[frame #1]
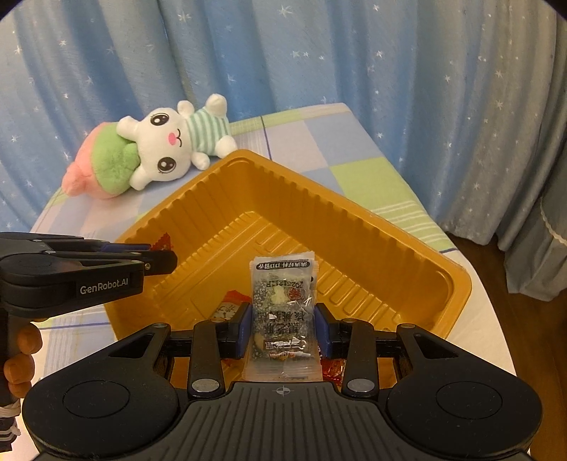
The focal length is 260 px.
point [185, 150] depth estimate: 15 in
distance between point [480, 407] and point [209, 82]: 25 in
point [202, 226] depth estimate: 11 in
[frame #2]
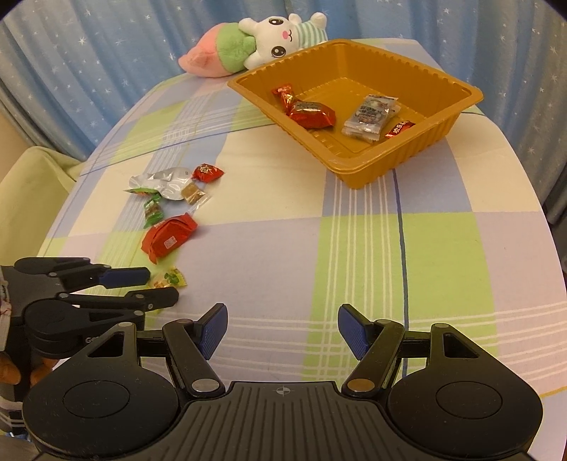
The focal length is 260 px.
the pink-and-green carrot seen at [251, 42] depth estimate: 17 in
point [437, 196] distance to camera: 9 in
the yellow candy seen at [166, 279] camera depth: 9 in
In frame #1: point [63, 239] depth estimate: 6 in
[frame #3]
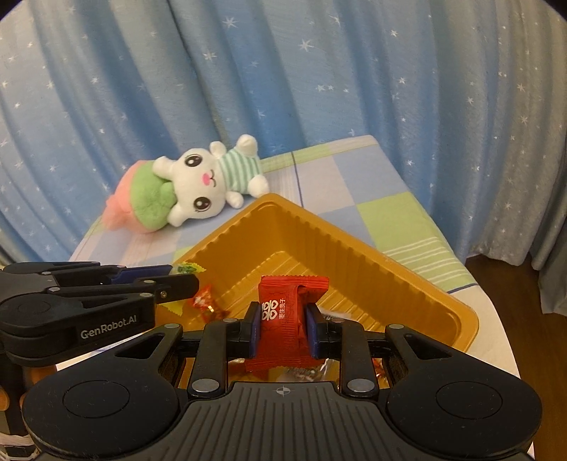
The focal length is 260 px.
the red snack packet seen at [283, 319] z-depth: 5 in
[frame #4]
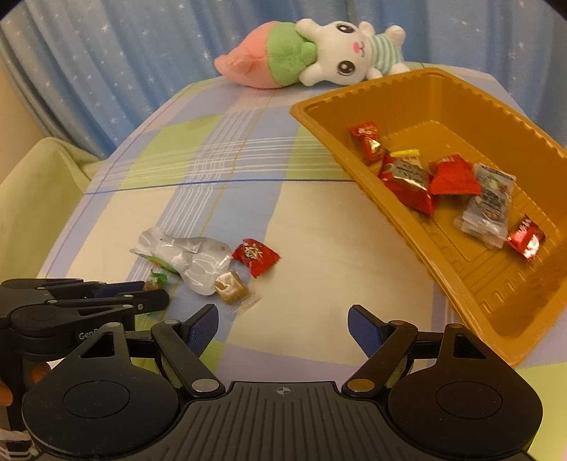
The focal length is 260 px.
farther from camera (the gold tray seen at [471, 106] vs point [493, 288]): the gold tray seen at [471, 106]
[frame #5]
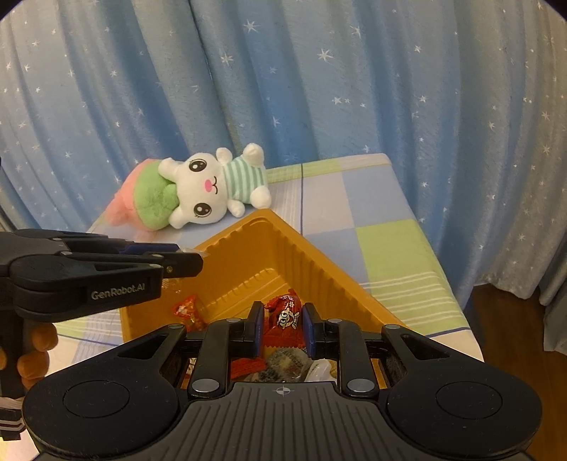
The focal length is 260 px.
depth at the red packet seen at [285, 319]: 5 in
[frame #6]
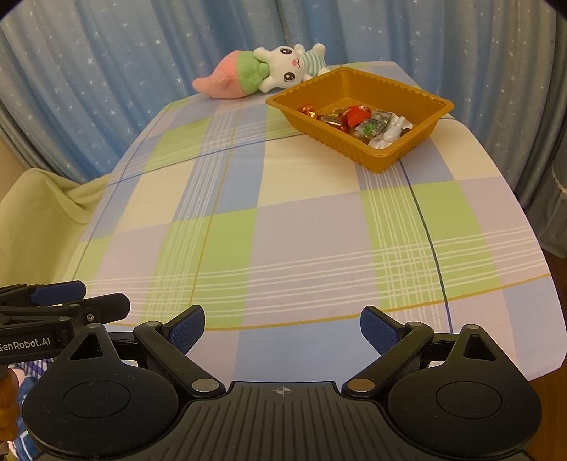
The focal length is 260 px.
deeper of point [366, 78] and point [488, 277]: point [366, 78]
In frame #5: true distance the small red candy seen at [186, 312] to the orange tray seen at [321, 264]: 6 in
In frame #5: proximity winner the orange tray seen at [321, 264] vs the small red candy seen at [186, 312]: the orange tray
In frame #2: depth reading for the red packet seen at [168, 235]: 10 in
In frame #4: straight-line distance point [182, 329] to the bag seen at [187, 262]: 5 in
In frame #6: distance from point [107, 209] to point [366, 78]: 24 in
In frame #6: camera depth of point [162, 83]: 31 in
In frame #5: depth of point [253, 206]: 18 in
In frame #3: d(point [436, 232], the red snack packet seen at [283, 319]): 10 in
